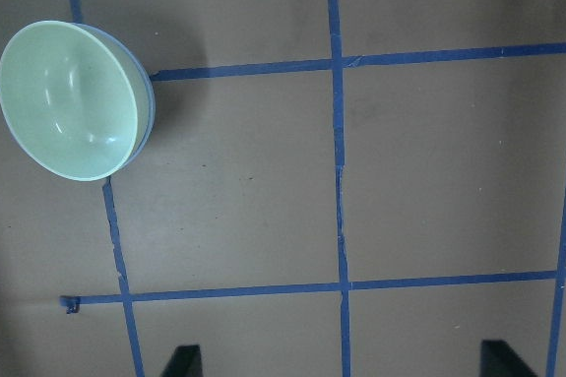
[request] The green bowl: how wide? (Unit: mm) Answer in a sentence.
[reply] The true width of the green bowl is 138 millimetres.
